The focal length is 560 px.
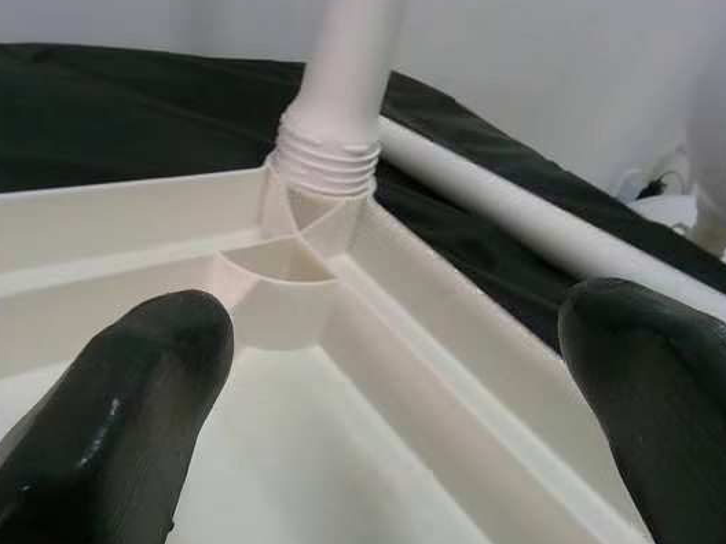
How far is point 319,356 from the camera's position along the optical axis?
20.1cm

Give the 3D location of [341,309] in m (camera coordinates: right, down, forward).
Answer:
(-0.008, 0.014, 0.206)

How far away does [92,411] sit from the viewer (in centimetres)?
6.0

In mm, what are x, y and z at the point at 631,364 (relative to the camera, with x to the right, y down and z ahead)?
(38, 13, 79)

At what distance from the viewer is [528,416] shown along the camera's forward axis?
195 mm

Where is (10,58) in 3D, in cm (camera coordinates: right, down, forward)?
(-21.6, -13.1, 33.4)

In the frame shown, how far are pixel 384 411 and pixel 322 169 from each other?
0.376 feet

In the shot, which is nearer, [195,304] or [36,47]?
[195,304]

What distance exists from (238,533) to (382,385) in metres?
0.07

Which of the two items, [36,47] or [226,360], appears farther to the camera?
[36,47]

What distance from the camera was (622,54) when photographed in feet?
2.73

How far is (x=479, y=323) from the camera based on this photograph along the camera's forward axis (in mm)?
217

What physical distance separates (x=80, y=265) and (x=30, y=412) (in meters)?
0.15

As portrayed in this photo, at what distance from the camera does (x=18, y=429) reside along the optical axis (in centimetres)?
6.0

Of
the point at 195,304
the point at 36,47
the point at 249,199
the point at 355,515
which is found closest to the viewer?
the point at 195,304

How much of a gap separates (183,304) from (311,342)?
0.385ft

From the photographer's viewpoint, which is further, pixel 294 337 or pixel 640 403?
pixel 294 337

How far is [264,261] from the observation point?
0.22 metres

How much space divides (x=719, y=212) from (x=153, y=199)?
53.7 cm

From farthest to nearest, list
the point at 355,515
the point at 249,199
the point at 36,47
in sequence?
the point at 36,47
the point at 249,199
the point at 355,515

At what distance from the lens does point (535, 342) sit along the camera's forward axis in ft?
0.67

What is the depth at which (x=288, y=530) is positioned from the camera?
0.472ft

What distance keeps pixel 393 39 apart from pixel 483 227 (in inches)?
5.51
